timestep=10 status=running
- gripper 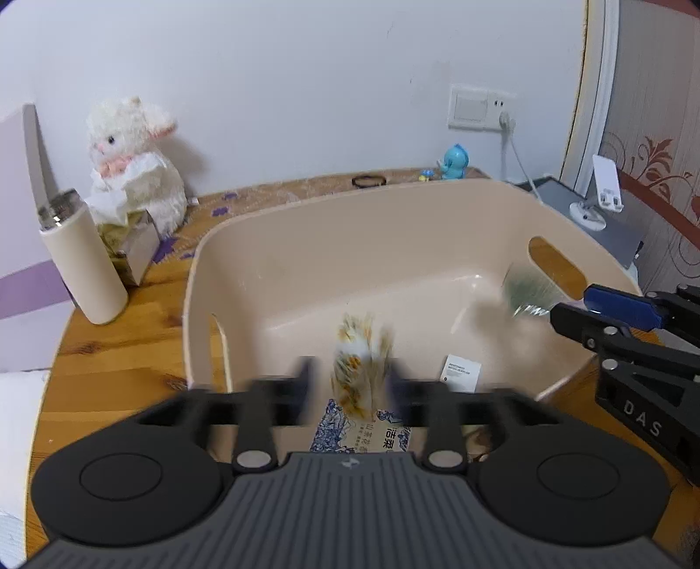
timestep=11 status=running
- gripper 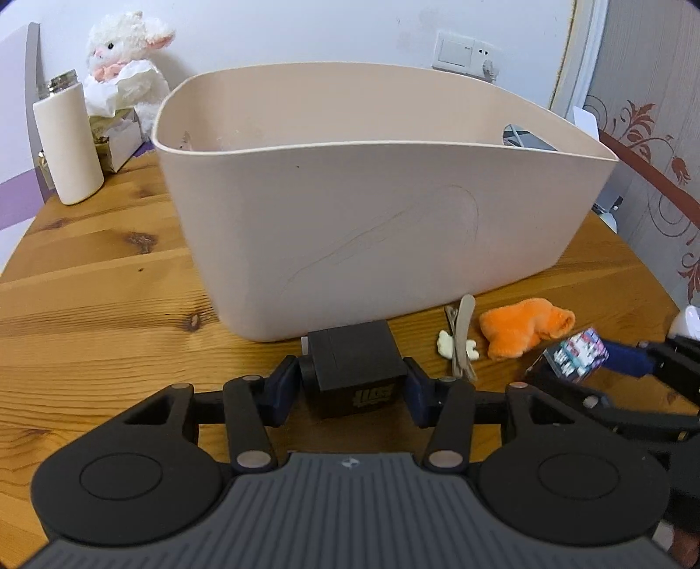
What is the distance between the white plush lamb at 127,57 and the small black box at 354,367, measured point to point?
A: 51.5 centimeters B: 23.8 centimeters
A
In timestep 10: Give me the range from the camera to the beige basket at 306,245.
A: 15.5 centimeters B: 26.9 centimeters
B
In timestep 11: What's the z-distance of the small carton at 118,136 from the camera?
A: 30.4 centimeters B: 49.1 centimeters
A
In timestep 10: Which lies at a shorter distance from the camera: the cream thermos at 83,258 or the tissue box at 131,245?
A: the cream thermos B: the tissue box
A
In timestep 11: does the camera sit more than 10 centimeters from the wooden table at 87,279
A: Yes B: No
A
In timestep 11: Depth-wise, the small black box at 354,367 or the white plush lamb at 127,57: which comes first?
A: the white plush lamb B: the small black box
B
